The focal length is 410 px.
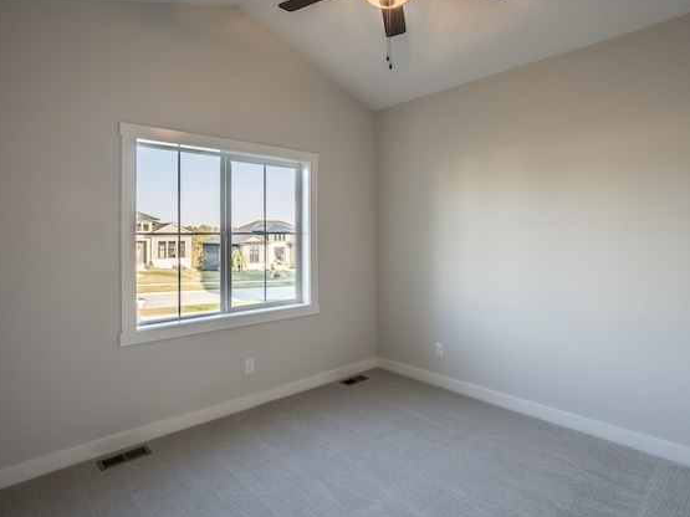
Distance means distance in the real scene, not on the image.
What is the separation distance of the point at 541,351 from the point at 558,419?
496 mm

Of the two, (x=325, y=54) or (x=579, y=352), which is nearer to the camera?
(x=579, y=352)

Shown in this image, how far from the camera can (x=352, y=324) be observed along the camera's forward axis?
13.4ft

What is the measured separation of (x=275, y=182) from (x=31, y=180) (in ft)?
5.65

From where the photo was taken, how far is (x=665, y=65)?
2.46 m

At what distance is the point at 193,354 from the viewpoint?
2.99 metres

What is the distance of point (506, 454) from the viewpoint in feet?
8.42

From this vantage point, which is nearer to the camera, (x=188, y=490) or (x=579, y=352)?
(x=188, y=490)

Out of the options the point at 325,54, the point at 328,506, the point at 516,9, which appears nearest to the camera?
the point at 328,506

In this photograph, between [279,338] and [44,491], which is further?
[279,338]

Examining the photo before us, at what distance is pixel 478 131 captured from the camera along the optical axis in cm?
340

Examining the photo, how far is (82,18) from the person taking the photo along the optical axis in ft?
8.15

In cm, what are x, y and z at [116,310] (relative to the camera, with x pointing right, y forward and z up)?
(-148, 264, -33)

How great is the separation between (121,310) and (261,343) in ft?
3.67

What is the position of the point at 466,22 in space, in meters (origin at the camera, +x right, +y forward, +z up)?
(0.85, 2.80, 1.63)

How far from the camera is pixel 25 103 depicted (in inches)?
91.2

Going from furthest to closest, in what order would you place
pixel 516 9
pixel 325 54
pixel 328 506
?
pixel 325 54 > pixel 516 9 > pixel 328 506

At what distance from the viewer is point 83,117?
8.19 feet

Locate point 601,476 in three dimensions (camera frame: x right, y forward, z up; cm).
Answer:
(147, 231, -125)

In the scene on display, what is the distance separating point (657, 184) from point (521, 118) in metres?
1.05

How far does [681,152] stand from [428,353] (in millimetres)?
2436

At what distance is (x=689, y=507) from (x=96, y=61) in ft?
13.6

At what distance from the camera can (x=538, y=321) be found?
308 centimetres
